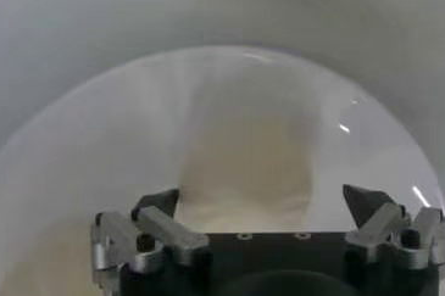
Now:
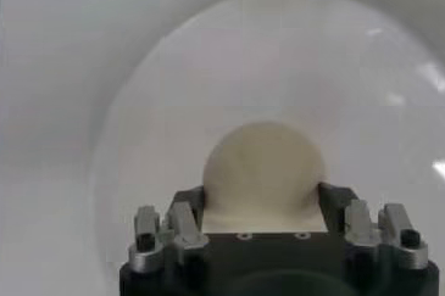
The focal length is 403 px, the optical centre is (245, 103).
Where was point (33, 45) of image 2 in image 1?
out of view
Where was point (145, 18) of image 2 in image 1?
[30, 72]
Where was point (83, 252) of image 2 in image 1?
out of view
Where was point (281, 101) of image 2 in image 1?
[213, 187]
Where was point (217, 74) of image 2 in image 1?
[126, 152]
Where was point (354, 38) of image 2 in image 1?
[313, 106]
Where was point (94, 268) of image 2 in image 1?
out of view
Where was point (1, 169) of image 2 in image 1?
out of view
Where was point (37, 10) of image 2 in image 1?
out of view
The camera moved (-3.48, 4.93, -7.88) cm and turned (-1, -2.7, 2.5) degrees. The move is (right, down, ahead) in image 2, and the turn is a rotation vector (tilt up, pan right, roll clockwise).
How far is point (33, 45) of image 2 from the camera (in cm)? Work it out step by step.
In image 1: out of view, so can't triangulate
Estimated depth ≈ 29.5 cm
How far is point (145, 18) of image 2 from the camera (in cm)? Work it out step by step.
In image 1: (30, 72)
Lens distortion: small
With the camera's turn undone = (30, 72) rotated by (1, 2.7, -2.5) degrees = (52, 75)
Disparity in x = 52 - 145 = -93 px
Pixels from centre = 52 - 245 = -193 px
Depth = (focal length · move right - pixels from centre · move ahead) / disparity = (403 · (-3.48) - (-193) · (-7.88)) / (-93) = (-1402.44 - 1520.84) / (-93) = -2923.28 / (-93) = 31.4 cm
